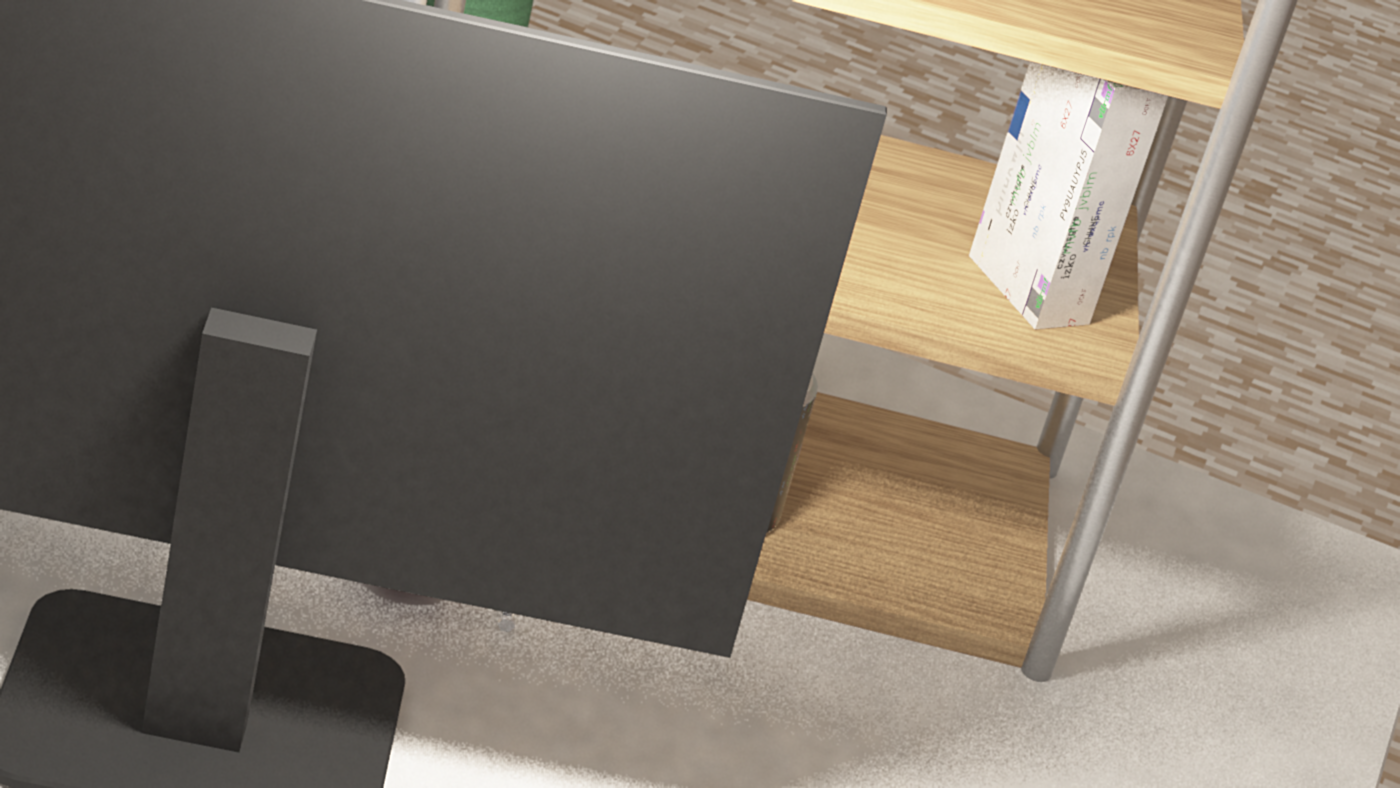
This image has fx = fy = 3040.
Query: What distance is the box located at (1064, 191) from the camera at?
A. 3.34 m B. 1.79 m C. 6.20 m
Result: B.
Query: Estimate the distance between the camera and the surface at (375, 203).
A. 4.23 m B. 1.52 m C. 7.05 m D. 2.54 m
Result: B.
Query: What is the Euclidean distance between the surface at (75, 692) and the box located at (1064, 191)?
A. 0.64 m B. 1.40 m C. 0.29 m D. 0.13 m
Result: A.
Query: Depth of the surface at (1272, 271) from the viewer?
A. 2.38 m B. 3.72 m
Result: B.
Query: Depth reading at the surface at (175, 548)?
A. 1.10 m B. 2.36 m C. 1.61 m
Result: C.
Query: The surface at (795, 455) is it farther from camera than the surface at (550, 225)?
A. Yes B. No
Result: A.
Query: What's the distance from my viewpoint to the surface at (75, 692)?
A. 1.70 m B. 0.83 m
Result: A.
